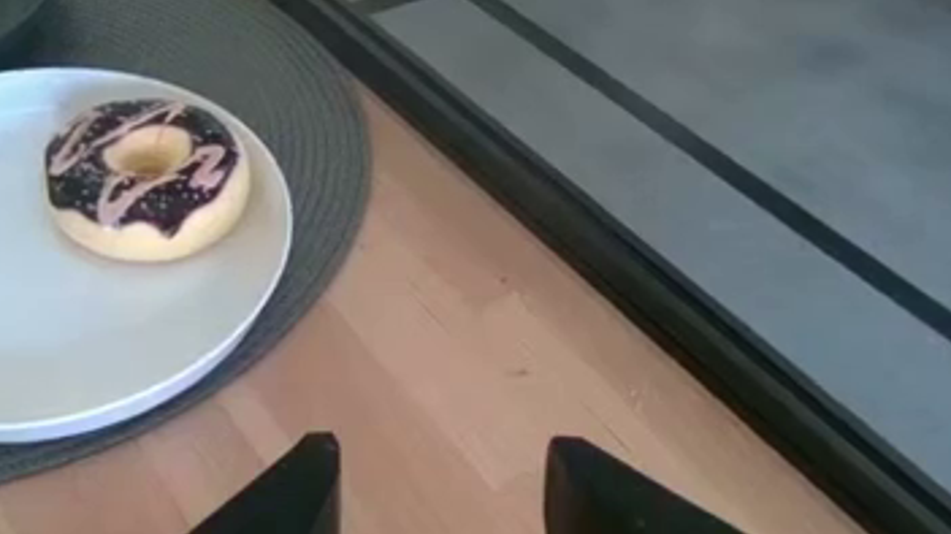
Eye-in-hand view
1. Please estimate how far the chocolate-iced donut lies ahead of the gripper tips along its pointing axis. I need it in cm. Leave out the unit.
26
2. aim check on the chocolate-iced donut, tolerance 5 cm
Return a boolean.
false
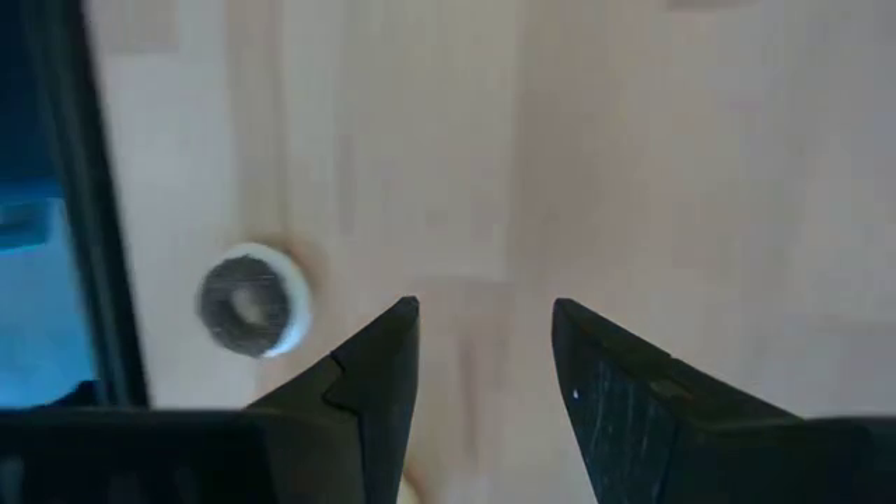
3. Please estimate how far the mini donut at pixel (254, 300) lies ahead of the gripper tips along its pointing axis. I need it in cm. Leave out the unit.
7
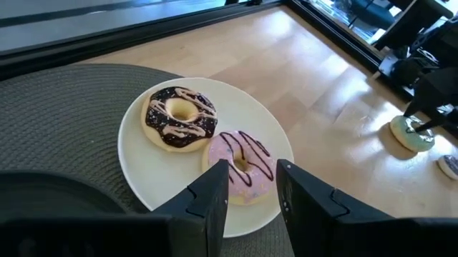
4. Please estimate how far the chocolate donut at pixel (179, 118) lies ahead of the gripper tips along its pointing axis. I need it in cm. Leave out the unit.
14
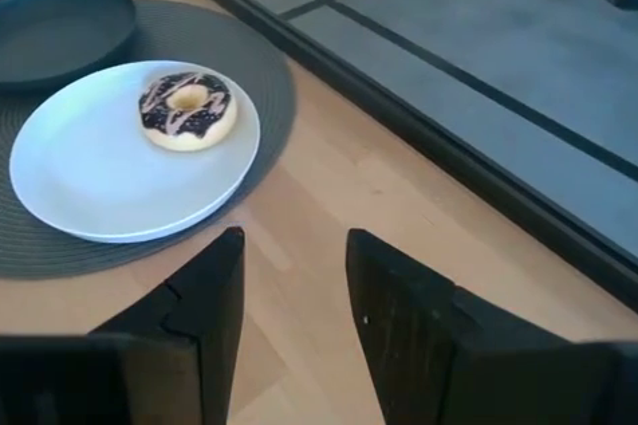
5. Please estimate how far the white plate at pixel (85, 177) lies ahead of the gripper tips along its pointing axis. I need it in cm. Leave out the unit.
23
